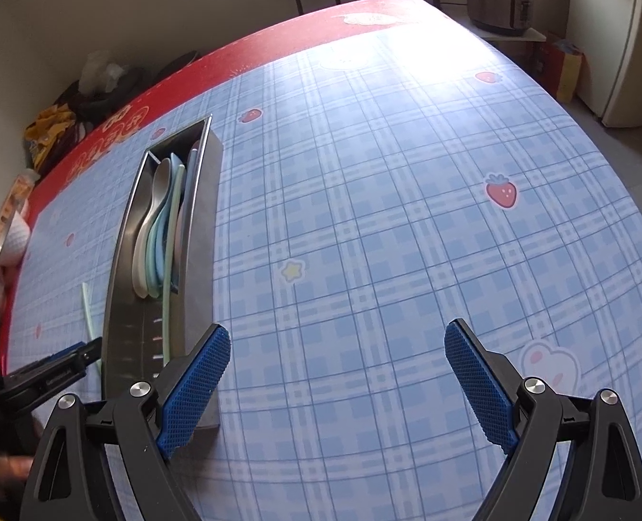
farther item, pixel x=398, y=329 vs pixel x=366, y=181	pixel x=366, y=181
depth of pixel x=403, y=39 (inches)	11.7
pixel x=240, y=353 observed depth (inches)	7.4
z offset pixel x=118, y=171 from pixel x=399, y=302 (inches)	7.6
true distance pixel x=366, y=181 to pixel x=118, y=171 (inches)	15.3
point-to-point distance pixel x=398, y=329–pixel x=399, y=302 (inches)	0.6
